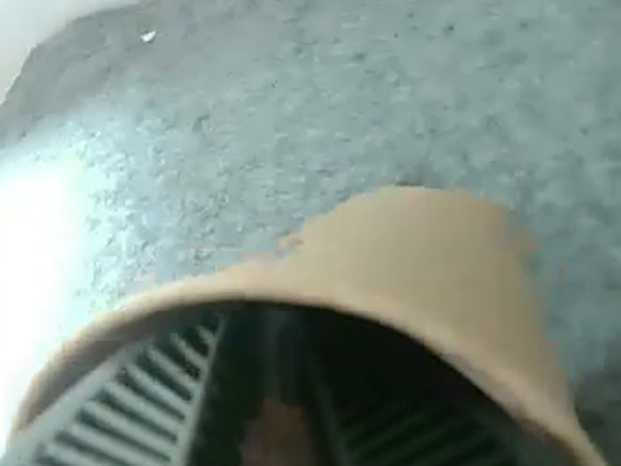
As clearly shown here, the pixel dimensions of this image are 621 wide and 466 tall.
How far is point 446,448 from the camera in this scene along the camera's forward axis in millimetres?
94

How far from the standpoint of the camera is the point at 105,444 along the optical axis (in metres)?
0.096

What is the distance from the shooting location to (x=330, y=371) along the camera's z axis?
10.9cm

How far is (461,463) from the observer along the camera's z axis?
93 millimetres

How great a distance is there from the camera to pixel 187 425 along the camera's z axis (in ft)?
0.327

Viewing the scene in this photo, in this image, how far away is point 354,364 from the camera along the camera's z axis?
11.0 centimetres

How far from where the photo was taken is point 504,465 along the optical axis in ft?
0.300

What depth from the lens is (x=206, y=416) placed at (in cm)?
10.3
